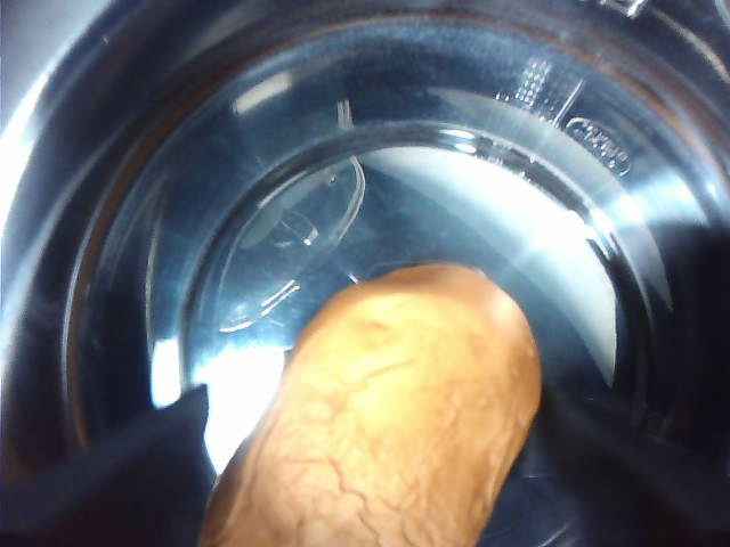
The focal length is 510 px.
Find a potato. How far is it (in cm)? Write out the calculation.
Position in the image: (389, 439)
Opposite edges: (283, 382), (502, 483)
Apparent span = sqrt((502 - 283)**2 + (483 - 382)**2) = 241 px
Real span ~ 4.2 cm
Depth = focal length * real span / apparent span = 510 * 4.2 / 241 = 8.9 cm
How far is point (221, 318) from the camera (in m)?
0.16
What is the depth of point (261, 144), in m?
0.15
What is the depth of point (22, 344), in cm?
12.7
